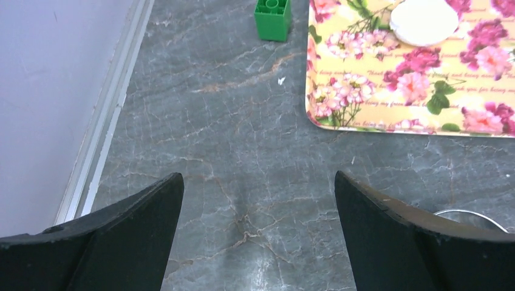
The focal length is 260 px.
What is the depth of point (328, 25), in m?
0.297
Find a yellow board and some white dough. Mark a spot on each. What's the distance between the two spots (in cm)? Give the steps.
Yellow board: pixel (387, 86), depth: about 26.2 cm
White dough: pixel (424, 21), depth: about 26.5 cm
Gap in the image plane: about 7.9 cm
Depth gap = 26.5 - 26.2 = 0.3 cm
Total distance = sqrt(gap in the image plane^2 + depth gap^2) = sqrt(7.9^2 + 0.3^2) = 7.9 cm
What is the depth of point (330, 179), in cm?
24.3
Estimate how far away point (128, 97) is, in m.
0.306
